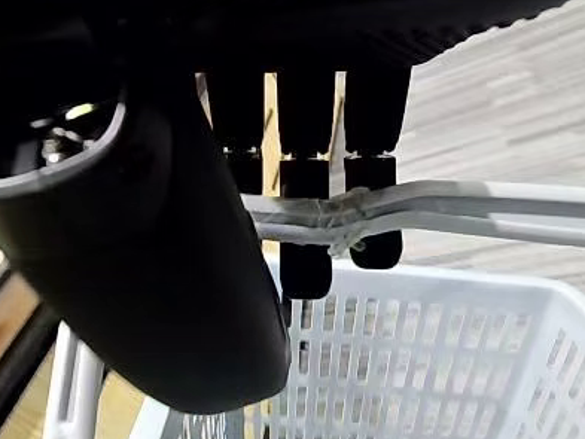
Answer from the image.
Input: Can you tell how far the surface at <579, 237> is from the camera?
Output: 0.093 m
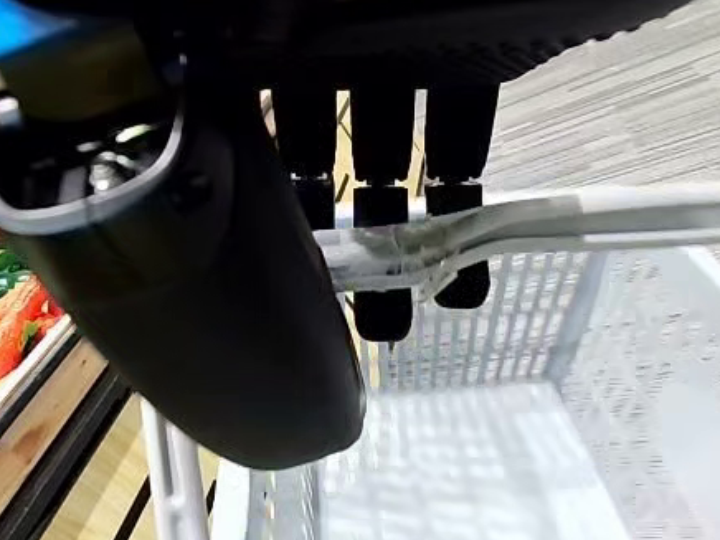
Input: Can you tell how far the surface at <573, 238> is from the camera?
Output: 0.097 m
